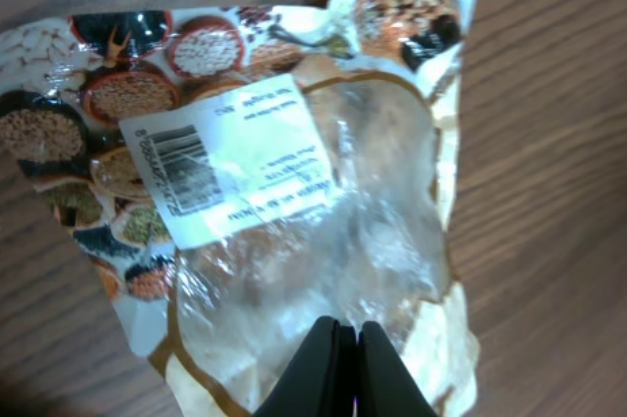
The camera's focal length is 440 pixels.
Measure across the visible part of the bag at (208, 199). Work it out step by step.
Real size ≈ 14.4 cm
Opposite edges: (46, 202), (453, 196)
Size in the image = √((453 - 46)² + (202 - 196)²) = 407 px
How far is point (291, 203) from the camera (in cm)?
13.0
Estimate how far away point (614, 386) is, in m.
0.31
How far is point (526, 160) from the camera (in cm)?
22.4
